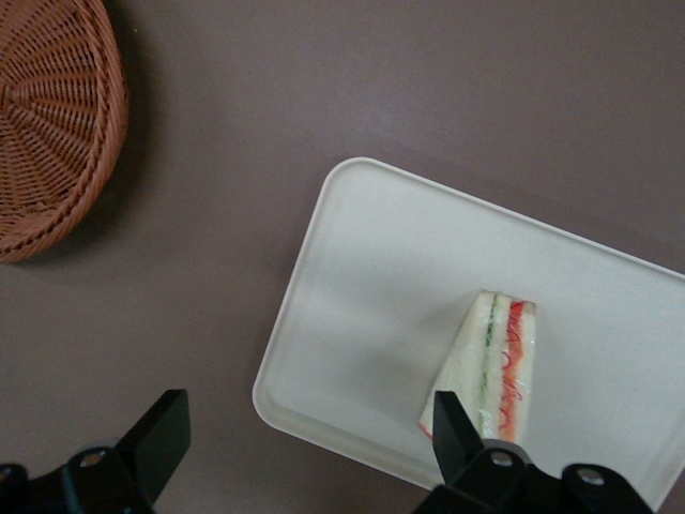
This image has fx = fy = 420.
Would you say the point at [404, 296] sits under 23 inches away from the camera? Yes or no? yes
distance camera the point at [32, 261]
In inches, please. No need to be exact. 16 inches
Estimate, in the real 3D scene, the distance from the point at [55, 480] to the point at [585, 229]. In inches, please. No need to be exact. 15 inches
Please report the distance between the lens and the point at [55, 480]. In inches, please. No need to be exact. 4 inches
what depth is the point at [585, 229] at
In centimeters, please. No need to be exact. 34 centimeters
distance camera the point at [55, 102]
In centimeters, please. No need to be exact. 36 centimeters
